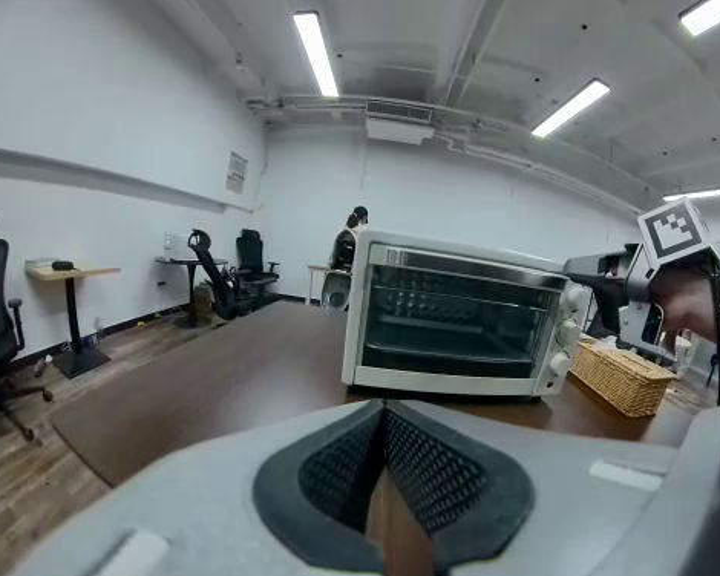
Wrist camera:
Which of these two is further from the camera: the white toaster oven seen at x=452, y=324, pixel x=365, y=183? pixel x=365, y=183
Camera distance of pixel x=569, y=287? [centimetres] 30.1
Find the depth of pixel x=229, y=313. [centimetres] 191.9
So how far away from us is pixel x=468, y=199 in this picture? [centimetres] 352.3
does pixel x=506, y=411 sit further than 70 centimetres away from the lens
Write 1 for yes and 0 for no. 0
